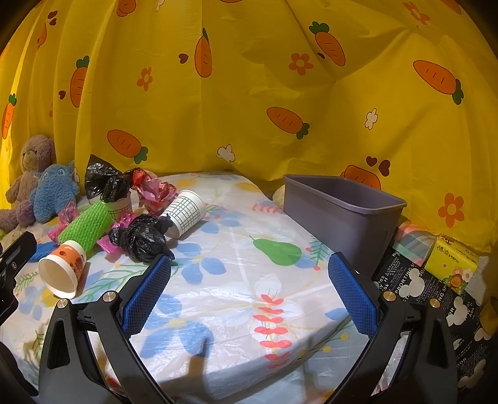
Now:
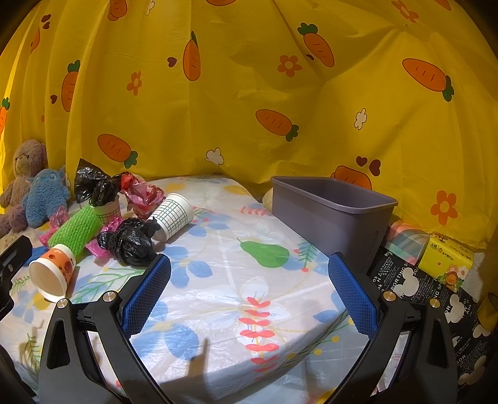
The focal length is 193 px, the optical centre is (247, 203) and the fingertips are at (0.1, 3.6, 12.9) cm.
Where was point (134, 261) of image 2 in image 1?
[147, 258]
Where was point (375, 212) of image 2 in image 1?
[385, 213]
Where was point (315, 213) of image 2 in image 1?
[327, 212]
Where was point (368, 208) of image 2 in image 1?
[379, 208]
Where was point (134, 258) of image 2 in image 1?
[147, 254]
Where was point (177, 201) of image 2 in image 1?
[190, 198]
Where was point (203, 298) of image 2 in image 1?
[217, 295]
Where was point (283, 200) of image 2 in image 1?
[295, 198]
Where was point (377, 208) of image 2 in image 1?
[387, 209]
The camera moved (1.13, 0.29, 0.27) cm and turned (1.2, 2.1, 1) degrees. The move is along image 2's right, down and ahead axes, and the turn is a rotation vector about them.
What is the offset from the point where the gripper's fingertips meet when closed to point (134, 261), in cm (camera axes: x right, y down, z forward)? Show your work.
In image 1: (147, 258)
Lens distortion: too large to triangulate
Depth by eye ~ 23.8 cm
Right of the camera ~ -16.6 cm
Down from the camera ~ 8.5 cm
From the fingertips = (right, down, depth) - fingertips = (-16.6, 8.5, 23.8) - (0.1, 3.6, 12.9) = (-16.7, 4.9, 10.9) cm
Is that point where the fingertips would close? no
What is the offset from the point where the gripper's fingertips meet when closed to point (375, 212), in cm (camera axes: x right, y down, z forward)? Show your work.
In image 1: (385, 213)
Lens distortion: too large to triangulate
Depth by eye ~ 27.9 cm
Right of the camera ~ 22.1 cm
Down from the camera ~ 1.6 cm
From the fingertips = (right, down, depth) - fingertips = (22.1, 1.6, 27.9) - (0.1, 3.6, 12.9) = (22.0, -2.0, 15.0) cm
Is that point where the fingertips would close? no
